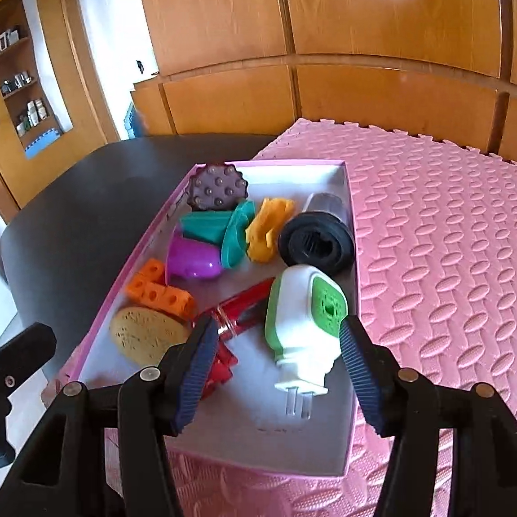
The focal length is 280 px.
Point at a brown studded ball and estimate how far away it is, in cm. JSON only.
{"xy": [217, 187], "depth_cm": 26.0}
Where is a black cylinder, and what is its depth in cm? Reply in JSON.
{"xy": [315, 243], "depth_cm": 20.5}
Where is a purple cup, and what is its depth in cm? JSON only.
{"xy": [192, 261], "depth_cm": 20.8}
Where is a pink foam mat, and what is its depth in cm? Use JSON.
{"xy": [486, 275], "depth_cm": 19.9}
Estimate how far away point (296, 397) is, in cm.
15.1
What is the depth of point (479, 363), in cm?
14.7
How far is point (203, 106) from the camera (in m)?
0.587
